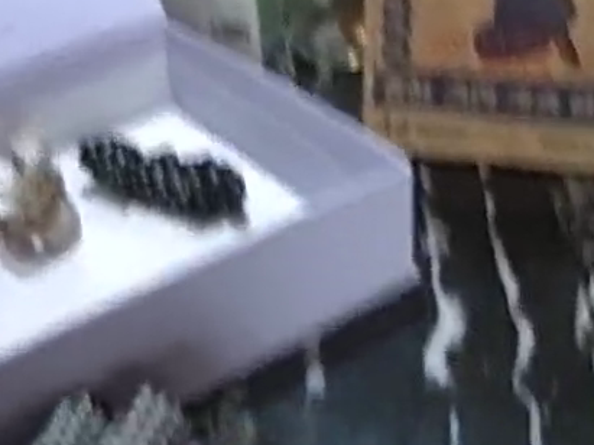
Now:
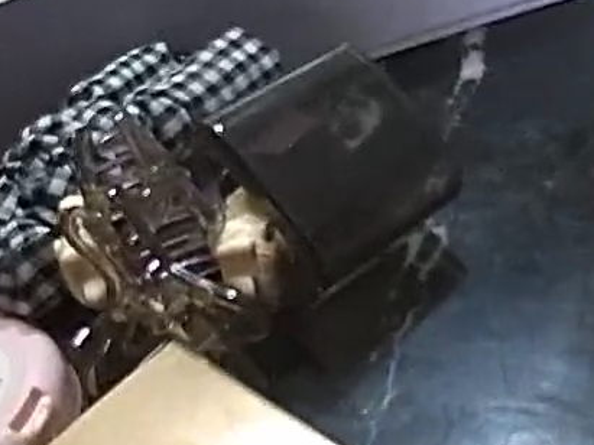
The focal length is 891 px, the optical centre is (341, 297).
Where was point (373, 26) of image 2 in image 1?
[239, 350]
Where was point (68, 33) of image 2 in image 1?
[12, 390]
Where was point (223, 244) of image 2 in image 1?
out of view
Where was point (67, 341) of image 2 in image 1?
out of view
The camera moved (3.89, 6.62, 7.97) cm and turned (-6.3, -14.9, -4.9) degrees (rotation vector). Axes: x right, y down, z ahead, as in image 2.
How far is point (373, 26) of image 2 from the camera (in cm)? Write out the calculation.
Same point in image 1: (239, 350)
Lens distortion: too large to triangulate
Estimated depth ≈ 26.4 cm
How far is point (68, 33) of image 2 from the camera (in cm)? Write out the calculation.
Same point in image 1: (12, 390)
Lens distortion: too large to triangulate
Estimated depth ≈ 22.9 cm
